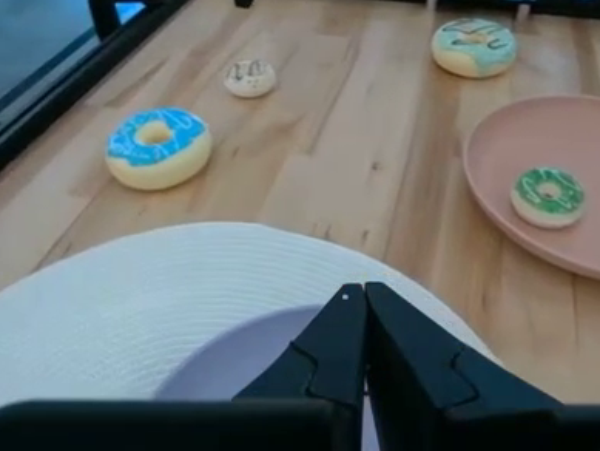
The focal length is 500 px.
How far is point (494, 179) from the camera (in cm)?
37.5
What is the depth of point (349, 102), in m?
0.47
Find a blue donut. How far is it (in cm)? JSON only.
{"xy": [141, 155], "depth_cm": 37.6}
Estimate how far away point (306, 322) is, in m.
0.28
